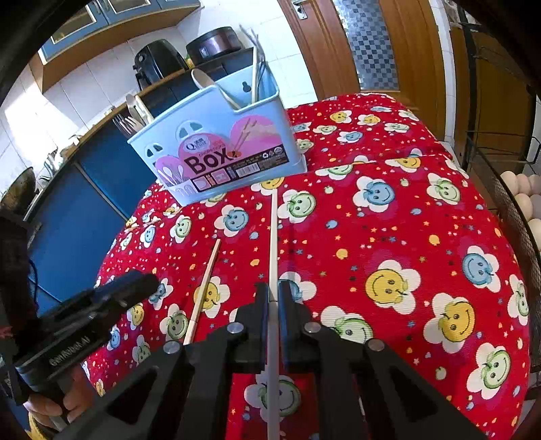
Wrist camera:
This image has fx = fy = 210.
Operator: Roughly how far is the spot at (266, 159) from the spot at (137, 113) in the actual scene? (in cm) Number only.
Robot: 20.8
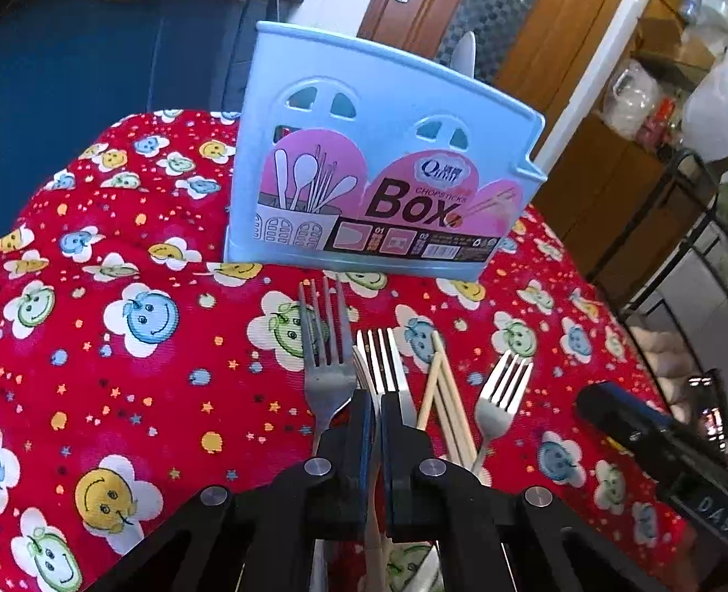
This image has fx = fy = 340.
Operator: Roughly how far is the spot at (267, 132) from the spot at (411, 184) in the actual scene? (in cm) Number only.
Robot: 7.5
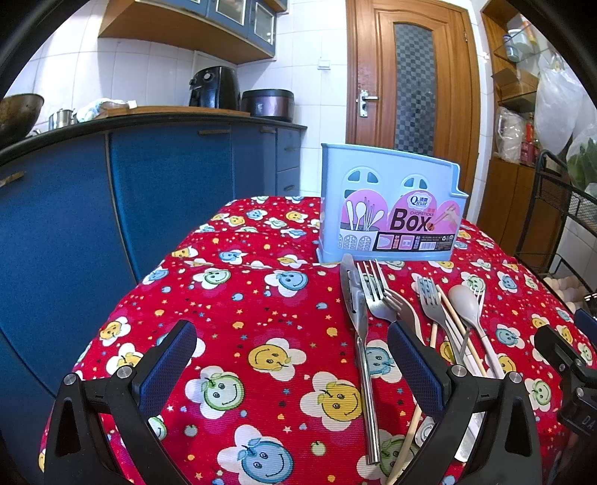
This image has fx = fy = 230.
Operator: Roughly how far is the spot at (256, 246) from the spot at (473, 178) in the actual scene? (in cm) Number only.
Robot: 148.8
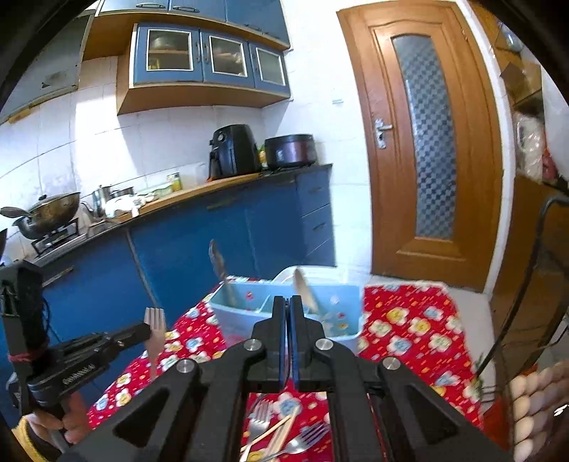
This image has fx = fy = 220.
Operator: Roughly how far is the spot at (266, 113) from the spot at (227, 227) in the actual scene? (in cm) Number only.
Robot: 117.8
